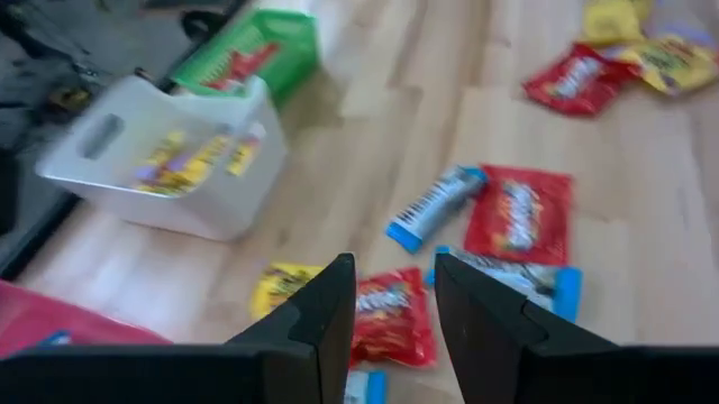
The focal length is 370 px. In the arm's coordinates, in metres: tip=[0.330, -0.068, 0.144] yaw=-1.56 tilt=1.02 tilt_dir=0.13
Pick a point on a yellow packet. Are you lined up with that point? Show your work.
Yellow packet: at (677, 63)
Where the gripper would land if lowered straight down: (426, 381)
Gap right in the picture ≈ 0.238 m
Gap up in the picture ≈ 0.230 m
Picture right, in the arm's axes = (cos(yaw), sin(yaw)) = (cos(-1.56), sin(-1.56)) = (0.011, -1.000)
Picture up, in the arm's axes = (-sin(yaw), cos(yaw)) = (1.000, 0.011)
Move = gap right × picture right + gap up × picture up = 0.238 × (0.011, -1.000) + 0.230 × (1.000, 0.011) = (0.233, -0.235) m
New position = tip + move = (0.330, -0.068) + (0.233, -0.235) = (0.563, -0.303) m
Length of the move = √(0.233² + (-0.235)²) = 0.331 m
Lined up (within 0.02 m)? 0.331 ≥ 0.02, so no
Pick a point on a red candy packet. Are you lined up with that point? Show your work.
Red candy packet: at (525, 198)
Where the gripper would land if lowered straight down: (426, 381)
Gap right in the picture ≈ 0.088 m
Gap up in the picture ≈ 0.123 m
Picture right, in the arm's axes = (cos(yaw), sin(yaw)) = (cos(-1.56), sin(-1.56)) = (0.011, -1.000)
Picture up, in the arm's axes = (-sin(yaw), cos(yaw)) = (1.000, 0.011)
Move = gap right × picture right + gap up × picture up = 0.088 × (0.011, -1.000) + 0.123 × (1.000, 0.011) = (0.124, -0.087) m
New position = tip + move = (0.330, -0.068) + (0.124, -0.087) = (0.454, -0.155) m
Length of the move = √(0.124² + (-0.087)²) = 0.151 m
Lined up (within 0.02 m)? 0.151 ≥ 0.02, so no
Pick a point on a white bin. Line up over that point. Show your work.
White bin: at (114, 136)
Where the gripper would land if lowered straight down: (426, 381)
Gap right in the picture ≈ -0.303 m
Gap up in the picture ≈ 0.243 m
Picture right, in the arm's axes = (cos(yaw), sin(yaw)) = (cos(-1.56), sin(-1.56)) = (0.011, -1.000)
Picture up, in the arm's axes = (-sin(yaw), cos(yaw)) = (1.000, 0.011)
Move = gap right × picture right + gap up × picture up = -0.303 × (0.011, -1.000) + 0.243 × (1.000, 0.011) = (0.240, 0.306) m
New position = tip + move = (0.330, -0.068) + (0.240, 0.306) = (0.570, 0.238) m
Length of the move = √(0.240² + 0.306²) = 0.389 m
Lined up before moving (within 0.02 m)? 0.389 ≥ 0.02, so no
